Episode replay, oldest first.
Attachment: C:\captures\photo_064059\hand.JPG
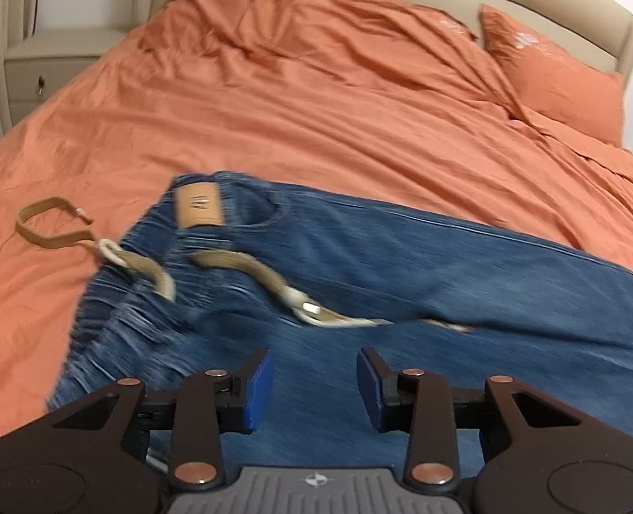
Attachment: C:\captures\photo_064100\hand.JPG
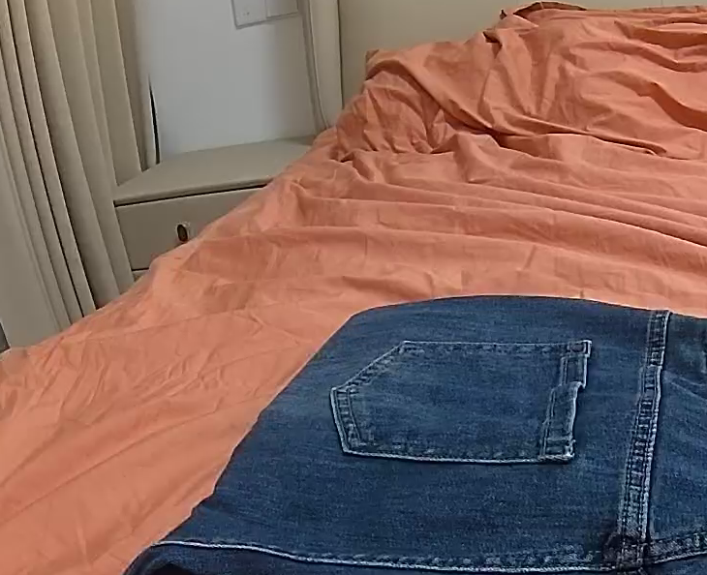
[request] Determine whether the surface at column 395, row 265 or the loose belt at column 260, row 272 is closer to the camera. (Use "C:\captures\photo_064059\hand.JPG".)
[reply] the loose belt at column 260, row 272
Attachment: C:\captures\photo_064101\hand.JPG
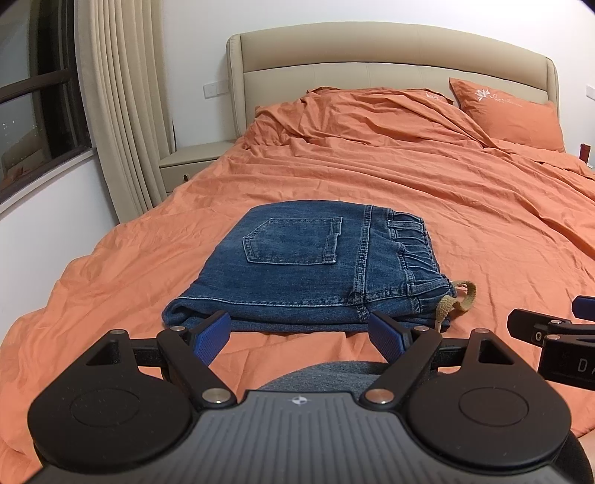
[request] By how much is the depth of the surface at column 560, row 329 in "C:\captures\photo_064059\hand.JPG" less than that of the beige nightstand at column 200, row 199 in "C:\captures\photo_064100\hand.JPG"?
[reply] 1042 mm
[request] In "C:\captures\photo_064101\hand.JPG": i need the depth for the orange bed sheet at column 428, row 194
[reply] roughly 560 mm
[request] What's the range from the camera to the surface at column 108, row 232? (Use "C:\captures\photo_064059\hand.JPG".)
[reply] roughly 378 mm
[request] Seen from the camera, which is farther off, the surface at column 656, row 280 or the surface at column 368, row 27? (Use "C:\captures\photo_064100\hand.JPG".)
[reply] the surface at column 368, row 27
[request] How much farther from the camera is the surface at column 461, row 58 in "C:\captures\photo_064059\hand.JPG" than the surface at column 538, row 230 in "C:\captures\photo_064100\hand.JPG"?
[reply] 300 mm
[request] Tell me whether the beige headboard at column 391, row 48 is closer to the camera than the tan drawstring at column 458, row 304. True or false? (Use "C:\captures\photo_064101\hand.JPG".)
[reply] false
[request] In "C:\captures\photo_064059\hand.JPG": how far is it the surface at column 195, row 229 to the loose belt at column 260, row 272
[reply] roughly 98 mm
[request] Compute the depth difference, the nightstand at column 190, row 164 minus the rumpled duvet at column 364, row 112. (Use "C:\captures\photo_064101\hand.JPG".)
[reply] roughly 368 mm
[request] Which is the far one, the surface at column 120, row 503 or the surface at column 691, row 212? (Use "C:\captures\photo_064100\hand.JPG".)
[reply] the surface at column 691, row 212
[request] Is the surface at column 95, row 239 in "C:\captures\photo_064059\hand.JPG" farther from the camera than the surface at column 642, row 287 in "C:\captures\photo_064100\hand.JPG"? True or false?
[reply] false
